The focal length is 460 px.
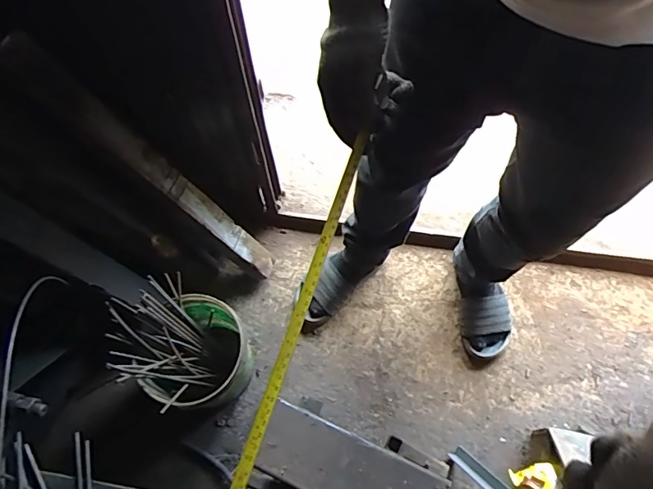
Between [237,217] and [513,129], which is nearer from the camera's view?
[513,129]

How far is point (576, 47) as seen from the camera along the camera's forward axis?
0.512 meters

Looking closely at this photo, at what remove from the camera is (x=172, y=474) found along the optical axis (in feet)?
2.848

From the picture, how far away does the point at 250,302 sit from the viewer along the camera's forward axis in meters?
1.022

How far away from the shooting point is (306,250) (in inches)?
42.40

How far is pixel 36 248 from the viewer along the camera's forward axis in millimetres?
711

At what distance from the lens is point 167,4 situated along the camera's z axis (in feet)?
1.876

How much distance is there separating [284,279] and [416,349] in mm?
328

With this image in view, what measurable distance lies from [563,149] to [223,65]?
1.548 ft

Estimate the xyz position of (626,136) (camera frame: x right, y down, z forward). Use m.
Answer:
(0.340, -0.122, 0.521)

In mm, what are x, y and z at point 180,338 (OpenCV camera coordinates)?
(-268, 172, 840)

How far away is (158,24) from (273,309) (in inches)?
24.10

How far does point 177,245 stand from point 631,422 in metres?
0.973

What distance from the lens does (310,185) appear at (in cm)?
116.7

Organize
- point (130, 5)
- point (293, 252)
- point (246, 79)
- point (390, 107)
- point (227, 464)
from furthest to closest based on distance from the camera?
point (293, 252), point (227, 464), point (246, 79), point (130, 5), point (390, 107)

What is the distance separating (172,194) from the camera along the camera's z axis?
821 mm

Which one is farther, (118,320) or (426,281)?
(426,281)

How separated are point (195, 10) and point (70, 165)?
32.6 cm

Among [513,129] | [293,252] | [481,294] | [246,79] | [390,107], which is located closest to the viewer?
[390,107]

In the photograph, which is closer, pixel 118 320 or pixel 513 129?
pixel 513 129

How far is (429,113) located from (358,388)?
59.0 centimetres

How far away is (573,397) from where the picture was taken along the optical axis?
93.7cm

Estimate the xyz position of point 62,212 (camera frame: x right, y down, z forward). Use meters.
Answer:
(-0.425, -0.051, 0.737)
